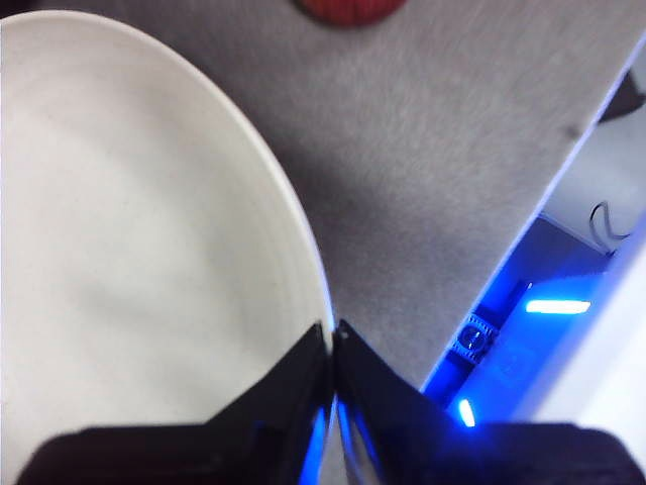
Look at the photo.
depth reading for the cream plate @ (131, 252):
179 mm
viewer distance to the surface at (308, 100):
258 mm
